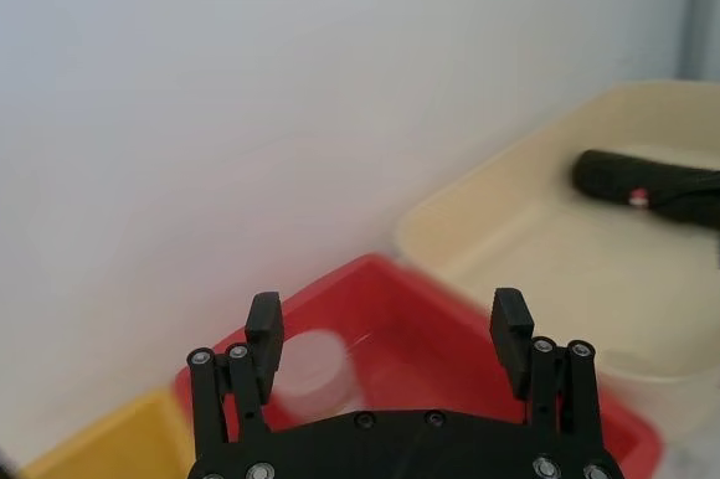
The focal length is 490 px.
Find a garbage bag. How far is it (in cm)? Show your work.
Position in the image: (673, 189)
Endpoints: (666, 220), (674, 165)
Size in the image = sqrt((674 - 666)^2 + (220 - 165)^2) = 56 px
True size ≈ 5.4 cm
Depth = focal length * true size / size in the image = 490 * 5.4 / 56 = 47.2 cm
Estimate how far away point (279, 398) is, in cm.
29.1
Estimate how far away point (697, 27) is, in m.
0.609
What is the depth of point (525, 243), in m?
0.508
